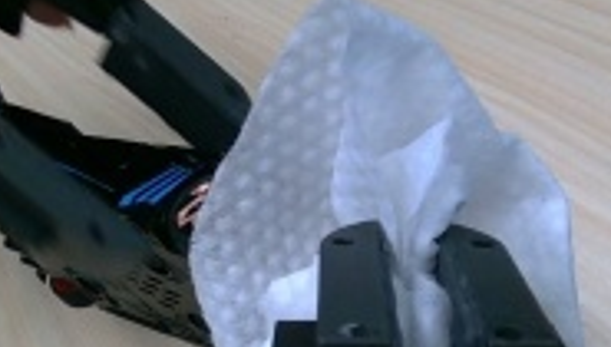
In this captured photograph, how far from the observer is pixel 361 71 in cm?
12.5

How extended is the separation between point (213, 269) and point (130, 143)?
6.4cm

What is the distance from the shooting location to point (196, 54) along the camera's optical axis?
16.9 cm

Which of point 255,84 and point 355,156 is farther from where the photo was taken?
point 255,84

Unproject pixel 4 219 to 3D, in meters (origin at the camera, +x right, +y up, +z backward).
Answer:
(-0.062, -0.010, -0.150)

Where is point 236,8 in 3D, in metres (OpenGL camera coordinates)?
(-0.033, 0.078, -0.352)

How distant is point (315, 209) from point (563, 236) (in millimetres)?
44

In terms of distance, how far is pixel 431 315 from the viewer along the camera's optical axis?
9.1 centimetres

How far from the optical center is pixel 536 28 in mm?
273

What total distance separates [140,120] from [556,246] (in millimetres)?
217

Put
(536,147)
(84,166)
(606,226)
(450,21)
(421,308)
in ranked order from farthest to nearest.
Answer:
(450,21)
(536,147)
(606,226)
(84,166)
(421,308)

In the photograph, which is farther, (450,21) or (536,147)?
(450,21)

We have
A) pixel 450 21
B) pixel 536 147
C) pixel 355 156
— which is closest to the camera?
pixel 355 156

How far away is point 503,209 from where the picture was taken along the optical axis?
0.413 feet

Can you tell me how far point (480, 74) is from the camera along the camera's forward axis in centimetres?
26.2

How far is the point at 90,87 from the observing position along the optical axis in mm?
337

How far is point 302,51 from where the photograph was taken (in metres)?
0.124

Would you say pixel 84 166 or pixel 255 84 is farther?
pixel 255 84

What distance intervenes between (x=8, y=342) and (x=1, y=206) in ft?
0.346

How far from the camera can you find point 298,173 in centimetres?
12.8

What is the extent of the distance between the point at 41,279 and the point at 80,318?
0.027 metres

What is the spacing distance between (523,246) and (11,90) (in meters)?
0.301

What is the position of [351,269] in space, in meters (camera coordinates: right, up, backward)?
(0.006, -0.012, -0.088)
